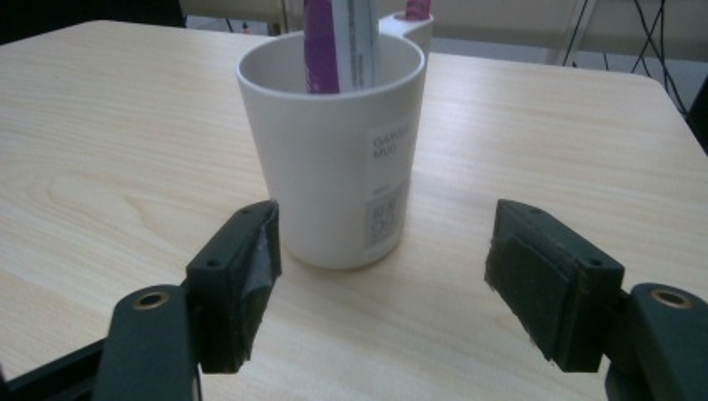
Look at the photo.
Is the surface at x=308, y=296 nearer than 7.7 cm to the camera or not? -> No
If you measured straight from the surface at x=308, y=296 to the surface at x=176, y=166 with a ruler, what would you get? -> ~15.7 cm
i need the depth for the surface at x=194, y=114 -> ~32.8 cm
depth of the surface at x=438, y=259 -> ~19.1 cm
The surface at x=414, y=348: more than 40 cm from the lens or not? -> No
